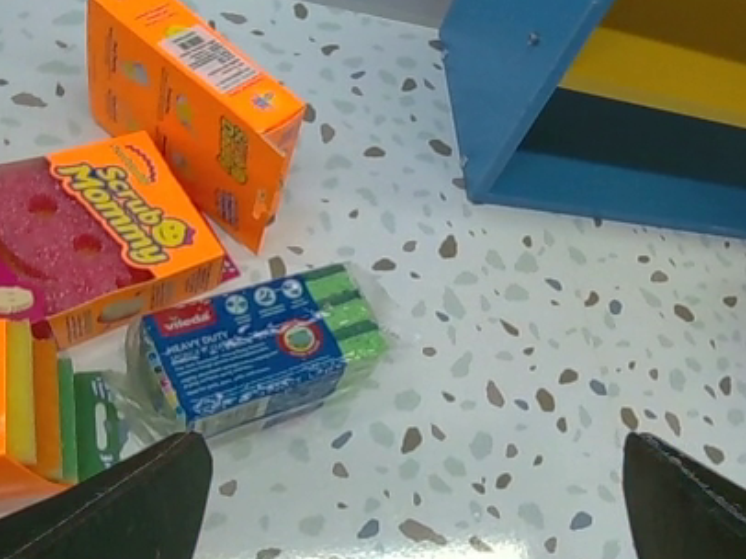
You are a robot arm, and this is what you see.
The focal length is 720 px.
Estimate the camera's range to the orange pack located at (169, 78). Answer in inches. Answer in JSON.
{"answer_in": 16.4}
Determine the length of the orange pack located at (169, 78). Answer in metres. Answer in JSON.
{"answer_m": 0.153}
